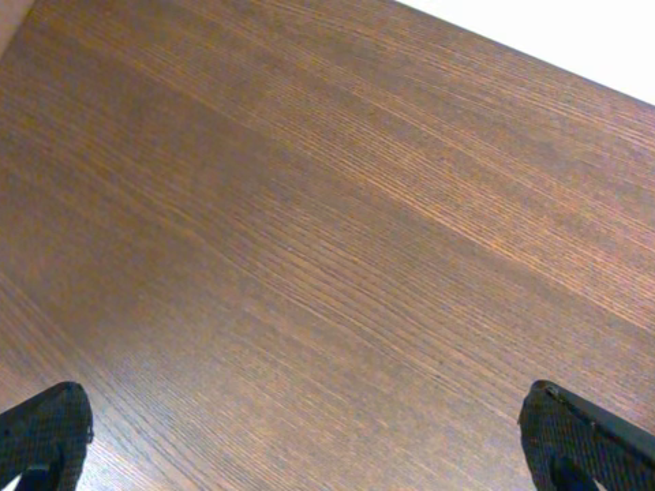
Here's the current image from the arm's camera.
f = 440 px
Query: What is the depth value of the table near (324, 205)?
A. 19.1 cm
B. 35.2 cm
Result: B
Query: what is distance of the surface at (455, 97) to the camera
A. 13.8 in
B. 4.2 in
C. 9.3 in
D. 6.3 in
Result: A
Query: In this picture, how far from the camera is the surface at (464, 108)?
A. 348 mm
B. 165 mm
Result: A
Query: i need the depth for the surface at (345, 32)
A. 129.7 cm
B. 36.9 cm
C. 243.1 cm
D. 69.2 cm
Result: B
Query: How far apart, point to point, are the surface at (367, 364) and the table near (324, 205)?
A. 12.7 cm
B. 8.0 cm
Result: A
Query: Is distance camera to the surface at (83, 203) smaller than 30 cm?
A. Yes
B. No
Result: B
